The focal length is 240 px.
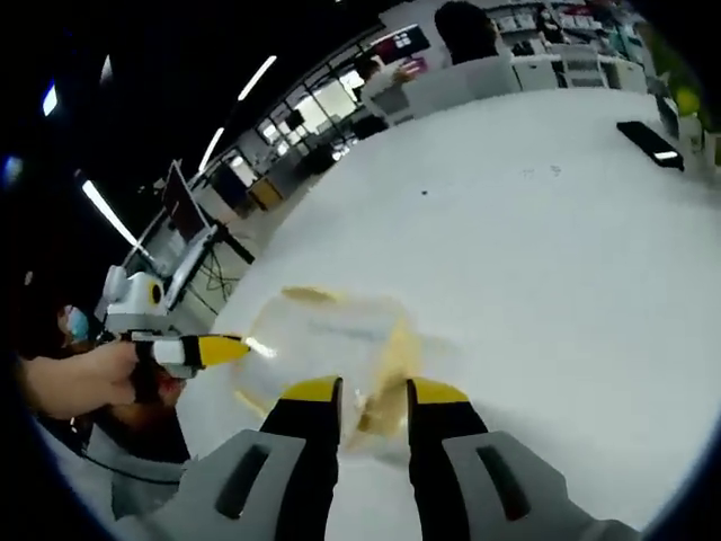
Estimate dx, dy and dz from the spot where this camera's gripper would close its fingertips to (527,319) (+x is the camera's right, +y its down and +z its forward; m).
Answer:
(0.113, -0.020, 0.029)

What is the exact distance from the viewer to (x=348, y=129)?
437.2 cm

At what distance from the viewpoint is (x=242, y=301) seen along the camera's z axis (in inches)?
19.20

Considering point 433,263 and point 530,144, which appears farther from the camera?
point 530,144

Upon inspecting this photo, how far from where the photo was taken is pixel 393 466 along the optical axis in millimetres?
137

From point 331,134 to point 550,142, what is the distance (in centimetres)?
507.5

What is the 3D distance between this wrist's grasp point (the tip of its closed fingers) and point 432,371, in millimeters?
67

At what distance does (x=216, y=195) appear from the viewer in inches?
177.75

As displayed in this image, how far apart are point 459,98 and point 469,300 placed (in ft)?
2.762

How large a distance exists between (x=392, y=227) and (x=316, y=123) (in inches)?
219.67

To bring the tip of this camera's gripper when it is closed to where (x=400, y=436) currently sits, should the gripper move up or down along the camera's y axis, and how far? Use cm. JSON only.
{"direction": "down", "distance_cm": 7.0}

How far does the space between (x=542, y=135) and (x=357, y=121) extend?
425.6 centimetres

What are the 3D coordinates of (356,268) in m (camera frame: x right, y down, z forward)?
(-0.018, -0.007, 0.325)

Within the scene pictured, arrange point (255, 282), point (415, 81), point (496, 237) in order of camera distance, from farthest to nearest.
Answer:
point (415, 81) > point (255, 282) > point (496, 237)

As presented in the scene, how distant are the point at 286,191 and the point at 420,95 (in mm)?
4297

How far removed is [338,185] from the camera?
64.1cm

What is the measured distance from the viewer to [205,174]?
4502 millimetres

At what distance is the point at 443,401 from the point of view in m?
0.084

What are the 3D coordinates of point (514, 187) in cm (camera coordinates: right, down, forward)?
(18.8, -11.3, 25.6)

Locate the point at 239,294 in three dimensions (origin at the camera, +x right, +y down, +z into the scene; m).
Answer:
(-0.325, 0.051, 0.531)

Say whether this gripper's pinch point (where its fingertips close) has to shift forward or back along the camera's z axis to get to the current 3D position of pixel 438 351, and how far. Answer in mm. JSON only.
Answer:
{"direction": "forward", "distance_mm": 58}

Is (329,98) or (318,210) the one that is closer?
(318,210)

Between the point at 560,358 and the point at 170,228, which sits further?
the point at 170,228

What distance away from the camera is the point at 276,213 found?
13.357ft

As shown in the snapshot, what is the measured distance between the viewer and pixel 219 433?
0.251 meters

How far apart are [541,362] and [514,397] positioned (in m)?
0.032

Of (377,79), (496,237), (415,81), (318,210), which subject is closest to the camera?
(496,237)
